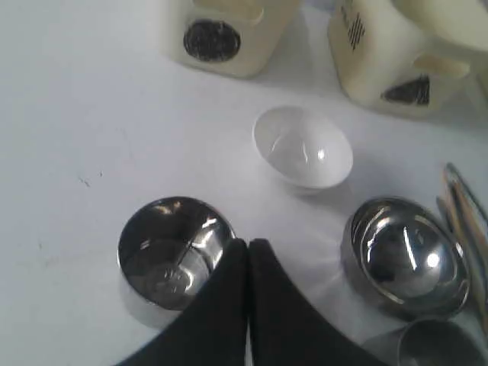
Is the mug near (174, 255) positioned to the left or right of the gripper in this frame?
left
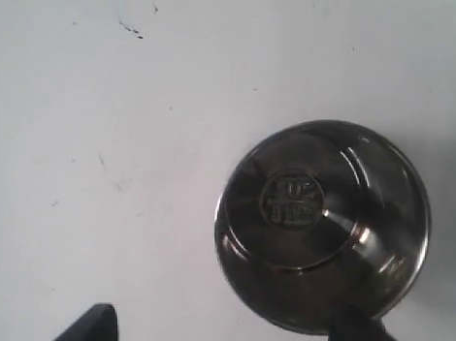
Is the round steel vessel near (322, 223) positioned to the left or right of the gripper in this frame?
right
